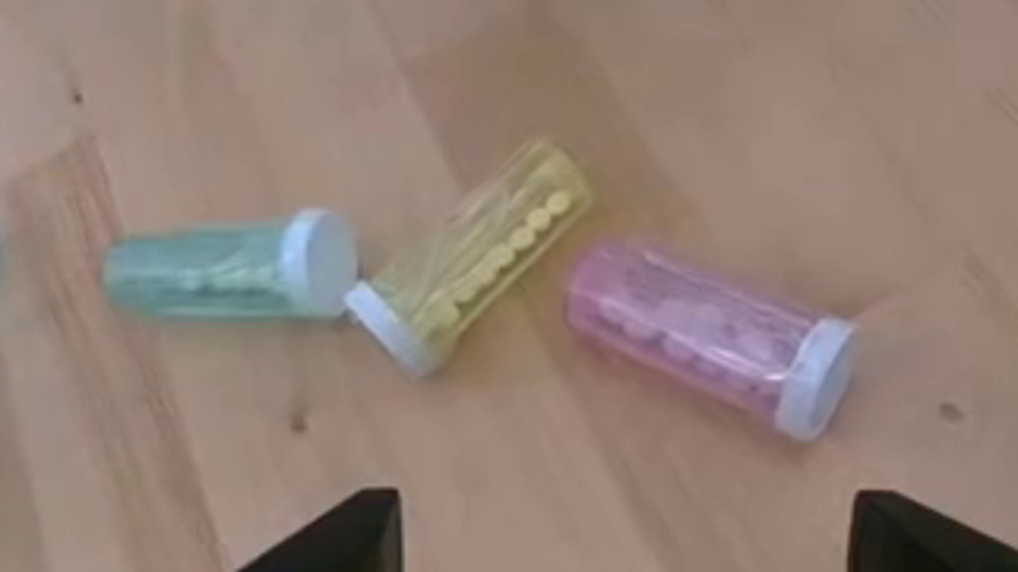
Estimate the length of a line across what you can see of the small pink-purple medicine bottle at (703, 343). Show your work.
Physical size ≈ 2.4 cm
Opposite edges: (684, 384), (732, 284)
Apparent size = √((732 − 684)² + (384 − 284)²) = 111 px
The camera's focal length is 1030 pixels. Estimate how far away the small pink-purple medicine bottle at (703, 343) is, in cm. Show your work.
Distance from the camera = focal length × physical size ÷ apparent size = 1030 × 2.4 ÷ 111 = 22.3 cm
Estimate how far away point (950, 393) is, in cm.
22.2
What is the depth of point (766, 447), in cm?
22.8
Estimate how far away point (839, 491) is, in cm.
22.0
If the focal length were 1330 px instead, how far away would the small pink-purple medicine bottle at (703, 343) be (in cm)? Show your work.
Distance from the camera = focal length × physical size ÷ apparent size = 1330 × 2.4 ÷ 111 = 28.8 cm
